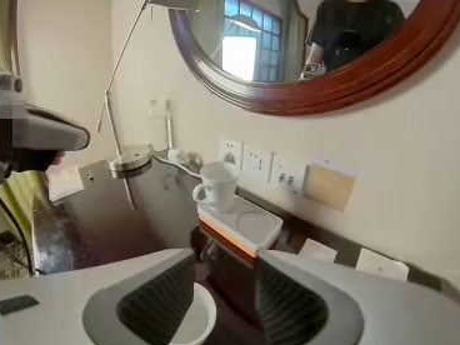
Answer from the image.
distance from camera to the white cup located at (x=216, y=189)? 37.5 cm
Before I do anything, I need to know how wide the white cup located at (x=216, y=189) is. 7.3 cm
